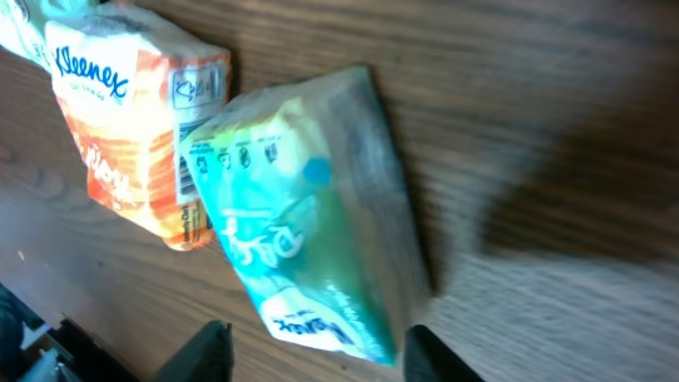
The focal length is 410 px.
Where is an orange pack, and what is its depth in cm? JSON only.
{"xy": [139, 77], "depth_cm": 10.5}
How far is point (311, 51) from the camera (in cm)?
10.7
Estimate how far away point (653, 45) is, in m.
0.07
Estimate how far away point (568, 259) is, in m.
0.09
